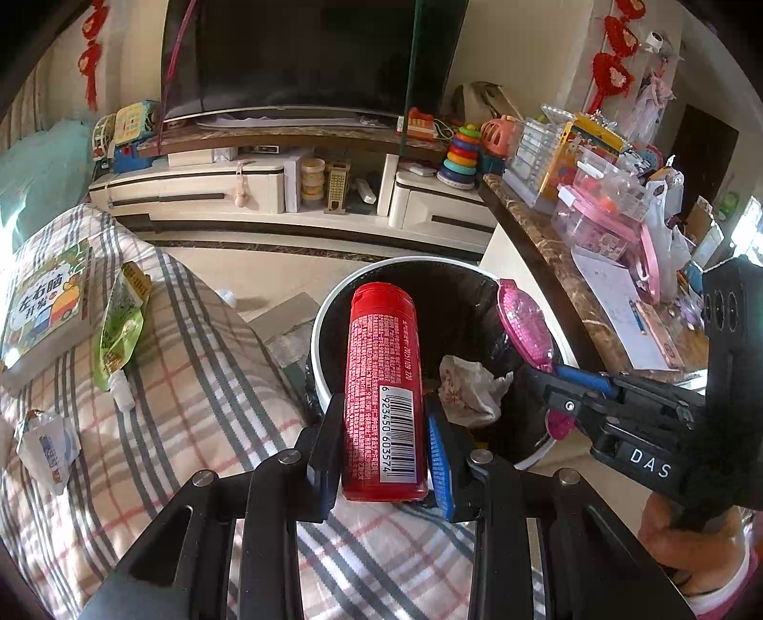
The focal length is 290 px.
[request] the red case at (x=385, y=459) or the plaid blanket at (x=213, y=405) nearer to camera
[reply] the red case
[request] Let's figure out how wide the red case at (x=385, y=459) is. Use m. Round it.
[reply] ~0.03 metres
